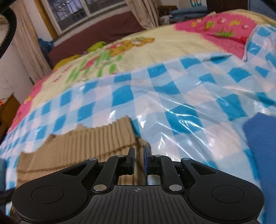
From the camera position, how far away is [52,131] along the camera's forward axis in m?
0.33

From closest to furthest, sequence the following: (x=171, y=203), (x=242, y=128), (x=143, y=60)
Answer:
(x=171, y=203) → (x=242, y=128) → (x=143, y=60)

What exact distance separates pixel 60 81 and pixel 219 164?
2.657ft

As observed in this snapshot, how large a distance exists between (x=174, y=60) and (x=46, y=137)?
48.1 centimetres

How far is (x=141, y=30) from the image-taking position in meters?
1.51

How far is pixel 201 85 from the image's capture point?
0.804 feet

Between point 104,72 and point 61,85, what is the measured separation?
323mm

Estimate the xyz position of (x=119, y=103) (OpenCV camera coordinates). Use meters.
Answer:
(-0.043, -0.035, 0.287)

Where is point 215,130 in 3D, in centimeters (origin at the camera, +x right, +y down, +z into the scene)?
(12.2, 1.8, 17.6)

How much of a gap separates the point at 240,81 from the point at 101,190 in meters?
0.33

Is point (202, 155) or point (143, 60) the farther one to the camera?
point (143, 60)

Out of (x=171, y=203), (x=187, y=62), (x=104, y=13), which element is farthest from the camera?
(x=104, y=13)

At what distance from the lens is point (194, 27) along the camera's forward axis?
1.931 feet

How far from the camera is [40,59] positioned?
5.010 ft

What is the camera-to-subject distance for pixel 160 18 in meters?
1.34

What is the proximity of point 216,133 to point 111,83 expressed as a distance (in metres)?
0.30

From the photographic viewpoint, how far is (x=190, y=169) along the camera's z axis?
71 mm

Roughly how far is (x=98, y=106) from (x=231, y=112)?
0.963ft

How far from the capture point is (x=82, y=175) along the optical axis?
65 mm

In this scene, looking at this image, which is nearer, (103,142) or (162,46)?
(103,142)

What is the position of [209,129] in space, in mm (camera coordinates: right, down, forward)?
(113, 16, 181)

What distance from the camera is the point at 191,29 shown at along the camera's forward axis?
1.919 feet

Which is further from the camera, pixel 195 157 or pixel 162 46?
pixel 162 46
